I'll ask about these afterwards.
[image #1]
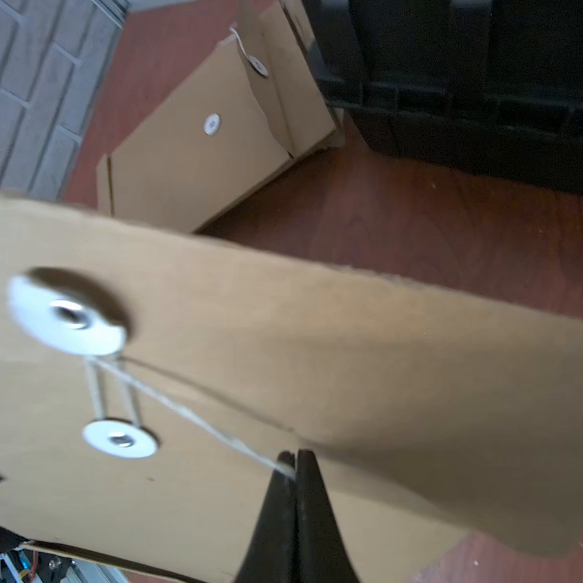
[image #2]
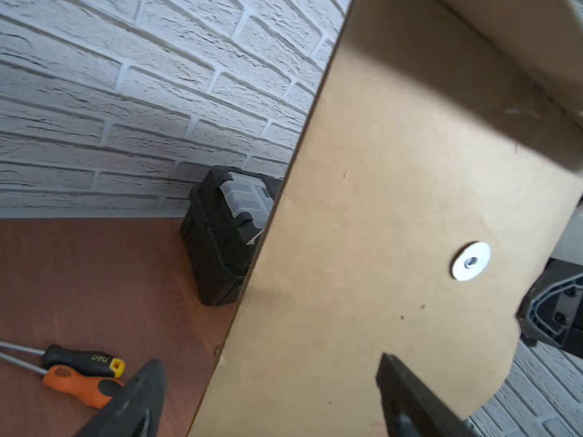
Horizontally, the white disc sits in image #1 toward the left.
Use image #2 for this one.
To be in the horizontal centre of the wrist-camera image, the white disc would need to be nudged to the left.
